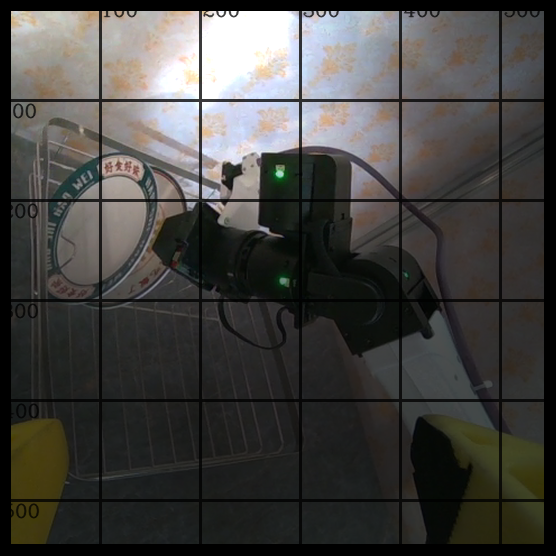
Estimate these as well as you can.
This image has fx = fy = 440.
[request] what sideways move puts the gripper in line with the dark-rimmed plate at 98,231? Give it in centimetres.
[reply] 15.4 centimetres left, roughly.
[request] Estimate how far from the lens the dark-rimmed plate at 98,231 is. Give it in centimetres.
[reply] Its depth is about 48.2 centimetres.
